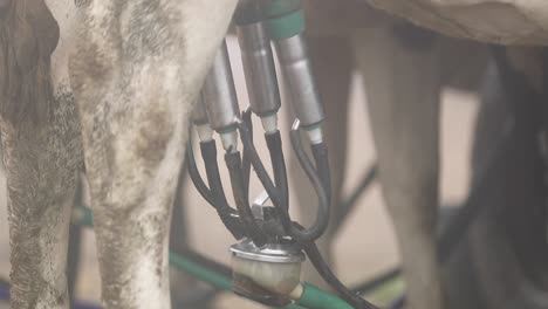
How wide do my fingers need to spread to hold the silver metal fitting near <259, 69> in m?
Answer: ~0.04 m
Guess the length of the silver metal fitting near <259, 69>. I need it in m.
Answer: ~0.14 m
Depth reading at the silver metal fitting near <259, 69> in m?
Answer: ~2.47 m
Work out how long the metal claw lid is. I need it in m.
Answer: ~0.11 m
